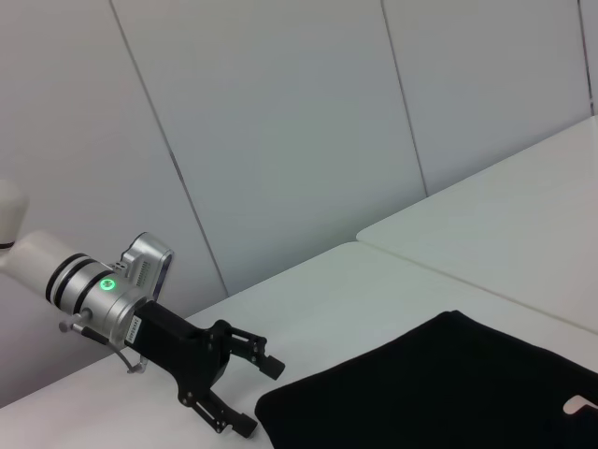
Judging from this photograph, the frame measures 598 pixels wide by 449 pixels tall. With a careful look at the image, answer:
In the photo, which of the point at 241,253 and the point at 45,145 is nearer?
the point at 45,145

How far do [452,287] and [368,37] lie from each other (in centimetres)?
42.9

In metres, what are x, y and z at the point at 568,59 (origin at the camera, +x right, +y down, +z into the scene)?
(0.473, -0.299, 1.026)

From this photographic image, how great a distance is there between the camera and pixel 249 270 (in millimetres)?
914

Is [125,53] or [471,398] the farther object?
[125,53]

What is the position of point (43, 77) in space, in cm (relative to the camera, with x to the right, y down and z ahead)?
(-33.7, -19.2, 73.8)

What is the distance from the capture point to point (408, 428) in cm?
46.5

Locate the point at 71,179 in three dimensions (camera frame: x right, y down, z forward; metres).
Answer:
(-0.320, -0.064, 0.784)

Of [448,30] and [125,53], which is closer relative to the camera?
[125,53]

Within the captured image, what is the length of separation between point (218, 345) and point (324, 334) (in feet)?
0.627

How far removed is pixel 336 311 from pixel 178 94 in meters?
0.378

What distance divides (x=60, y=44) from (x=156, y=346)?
0.451m

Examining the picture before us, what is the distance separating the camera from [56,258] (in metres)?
0.518

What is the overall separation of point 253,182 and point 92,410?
0.389 metres

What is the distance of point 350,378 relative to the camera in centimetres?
55.2

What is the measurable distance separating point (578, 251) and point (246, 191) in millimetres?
469

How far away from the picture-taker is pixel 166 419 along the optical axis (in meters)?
0.602

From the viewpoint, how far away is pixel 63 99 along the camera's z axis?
29.64 inches

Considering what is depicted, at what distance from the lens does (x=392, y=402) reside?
501mm

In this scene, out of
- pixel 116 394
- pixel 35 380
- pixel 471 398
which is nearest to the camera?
pixel 471 398

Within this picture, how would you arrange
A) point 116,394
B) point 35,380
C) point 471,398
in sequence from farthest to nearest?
point 35,380
point 116,394
point 471,398

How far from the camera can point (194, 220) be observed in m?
0.861

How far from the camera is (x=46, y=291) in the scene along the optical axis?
1.673 ft
